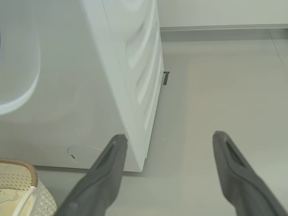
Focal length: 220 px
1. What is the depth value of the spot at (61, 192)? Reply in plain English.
The spot at (61, 192) has a depth from the camera of 53.9 centimeters.
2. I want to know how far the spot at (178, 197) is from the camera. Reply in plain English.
The distance from the camera to the spot at (178, 197) is 47.9 centimeters.
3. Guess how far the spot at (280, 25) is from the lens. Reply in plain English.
The spot at (280, 25) sits 80.2 centimeters from the camera.
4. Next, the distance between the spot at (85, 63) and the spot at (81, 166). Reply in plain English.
The spot at (85, 63) and the spot at (81, 166) sit about 31.5 centimeters from each other.
